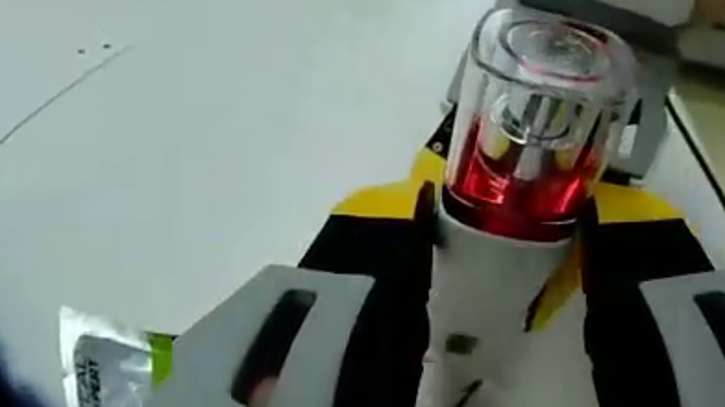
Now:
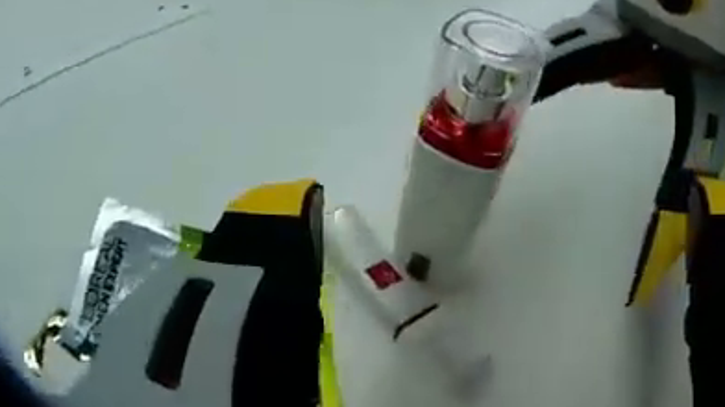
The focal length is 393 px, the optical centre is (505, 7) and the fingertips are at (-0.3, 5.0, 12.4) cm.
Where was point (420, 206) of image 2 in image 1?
[464, 287]
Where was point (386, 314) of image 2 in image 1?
[429, 406]
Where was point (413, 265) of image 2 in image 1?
[452, 345]
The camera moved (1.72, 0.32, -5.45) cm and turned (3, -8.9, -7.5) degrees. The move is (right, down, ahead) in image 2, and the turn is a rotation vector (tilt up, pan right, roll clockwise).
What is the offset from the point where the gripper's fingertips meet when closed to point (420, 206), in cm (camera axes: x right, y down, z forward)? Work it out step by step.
Same point in image 1: (464, 287)
Lens distortion: too large to triangulate
Depth by eye: about 15.6 cm
Right of the camera: about -3.8 cm
Down from the camera: about 8.9 cm
From the fingertips = (right, down, depth) - fingertips = (-3.8, 8.9, 15.6) - (-0.3, 5.0, 12.4) = (-3.5, 3.9, 3.2) cm
Between the fingers? no
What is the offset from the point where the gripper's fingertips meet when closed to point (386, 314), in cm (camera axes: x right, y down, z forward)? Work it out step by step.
Same point in image 1: (429, 406)
Lens distortion: too large to triangulate
Depth by eye: about 14.3 cm
Right of the camera: about -5.9 cm
Down from the camera: about 15.2 cm
From the fingertips = (right, down, depth) - fingertips = (-5.9, 15.2, 14.3) - (-0.3, 5.0, 12.4) = (-5.6, 10.2, 1.9) cm
Between the fingers? no
